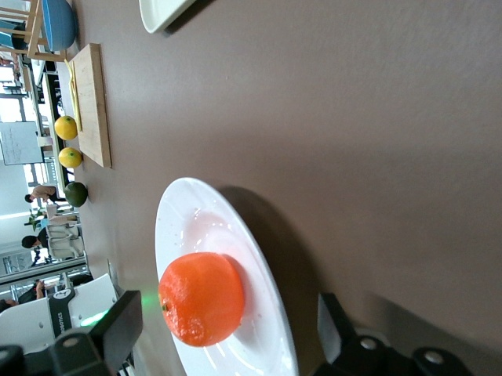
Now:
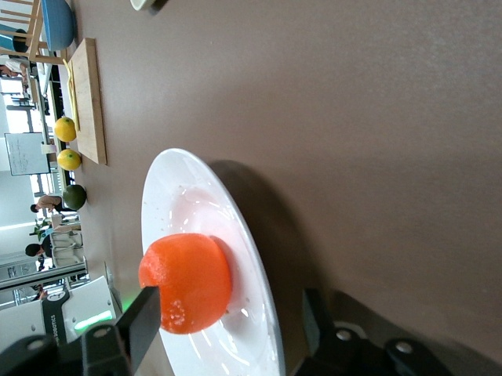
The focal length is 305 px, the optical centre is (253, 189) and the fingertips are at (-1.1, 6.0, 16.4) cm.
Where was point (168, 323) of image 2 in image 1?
[188, 337]
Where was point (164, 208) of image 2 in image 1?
[178, 225]
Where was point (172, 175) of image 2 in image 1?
[186, 199]
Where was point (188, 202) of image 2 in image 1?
[202, 223]
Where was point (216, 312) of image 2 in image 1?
[231, 327]
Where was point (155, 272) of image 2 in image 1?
[177, 293]
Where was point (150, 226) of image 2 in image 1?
[163, 240]
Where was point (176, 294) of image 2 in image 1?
[196, 313]
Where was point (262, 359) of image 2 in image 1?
[275, 370]
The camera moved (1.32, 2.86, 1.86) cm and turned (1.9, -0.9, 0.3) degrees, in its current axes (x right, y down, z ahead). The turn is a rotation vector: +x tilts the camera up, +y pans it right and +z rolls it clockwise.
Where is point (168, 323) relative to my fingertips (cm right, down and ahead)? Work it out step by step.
In image 1: (188, 337)
Lens distortion: small
Without the rotation = (188, 337) rotated by (-1.9, 0.9, -0.3) degrees = (193, 350)
Parallax in y = 350 − 323 = 27 px
Pixels from centre = 350 − 189 = 161 px
Depth = (focal length × move down − pixels from centre × move ahead) ÷ parallax = (305 × 2.86 − 161 × 1.86) ÷ 27 = (872.3 − 299.46) ÷ 27 = 572.84 ÷ 27 = 21.2 cm
Right of the camera = (x − centre x) × depth ÷ focal length = (168 − 253) × 21.2 ÷ 305 = -5.9 cm
Down from the camera = (y − centre y) × depth ÷ focal length = (323 − 189) × 21.2 ÷ 305 = 9.3 cm
From the fingertips = (right, down, depth) − fingertips = (-5.9, 9.3, 21.2) − (-1.1, 6.0, 16.4) = (-4.8, 3.3, 4.8) cm
Between the fingers? no
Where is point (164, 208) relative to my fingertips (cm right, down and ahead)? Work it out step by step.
In image 1: (178, 225)
Lens distortion: small
Without the rotation = (178, 225) rotated by (-1.9, 0.9, -0.3) degrees = (183, 236)
Parallax in y = 236 − 208 = 28 px
Pixels from centre = 236 − 189 = 47 px
Depth = (focal length × move down − pixels from centre × move ahead) ÷ parallax = (305 × 2.86 − 47 × 1.86) ÷ 28 = (872.3 − 87.42) ÷ 28 = 784.88 ÷ 28 = 28.0 cm
Right of the camera = (x − centre x) × depth ÷ focal length = (164 − 253) × 28.0 ÷ 305 = -8.2 cm
Down from the camera = (y − centre y) × depth ÷ focal length = (208 − 189) × 28.0 ÷ 305 = 1.7 cm
From the fingertips = (right, down, depth) − fingertips = (-8.2, 1.7, 28.0) − (-1.1, 6.0, 16.4) = (-7.1, -4.3, 11.6) cm
Between the fingers? no
